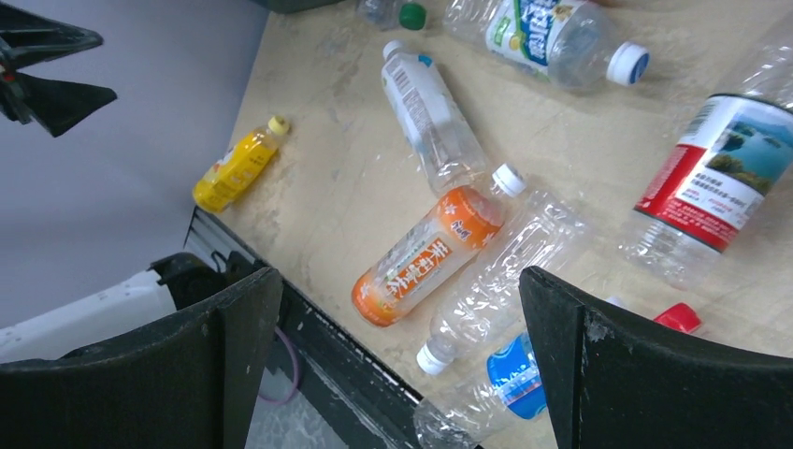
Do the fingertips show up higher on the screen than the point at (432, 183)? no
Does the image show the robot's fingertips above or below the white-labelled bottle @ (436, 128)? below
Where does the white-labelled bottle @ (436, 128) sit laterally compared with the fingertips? 1.3 in right
